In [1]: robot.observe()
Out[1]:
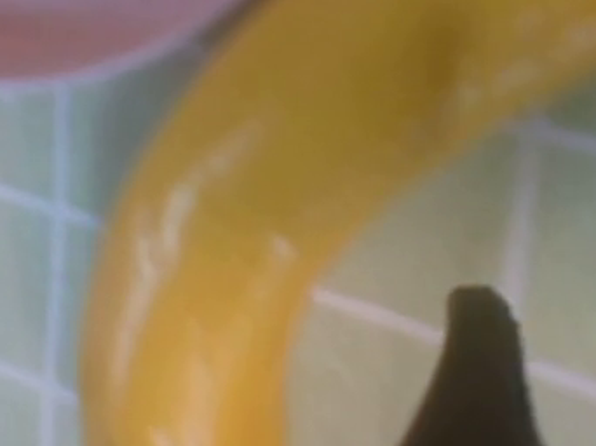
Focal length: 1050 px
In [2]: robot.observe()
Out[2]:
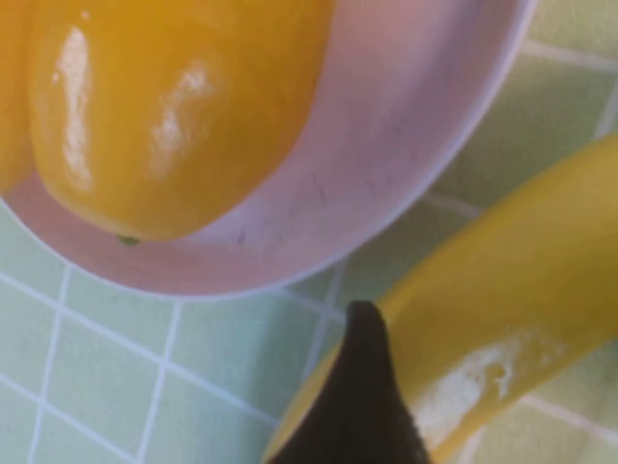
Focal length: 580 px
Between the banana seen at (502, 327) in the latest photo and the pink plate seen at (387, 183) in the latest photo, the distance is 2.1 inches.
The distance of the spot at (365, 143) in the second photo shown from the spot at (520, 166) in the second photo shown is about 1.6 inches.
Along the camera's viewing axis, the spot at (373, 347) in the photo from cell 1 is 8.0 inches out.
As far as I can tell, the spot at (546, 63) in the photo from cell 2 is 5.4 inches from the camera.
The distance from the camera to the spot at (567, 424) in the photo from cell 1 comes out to 7.3 inches.
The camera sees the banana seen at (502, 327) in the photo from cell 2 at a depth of 4.5 inches.
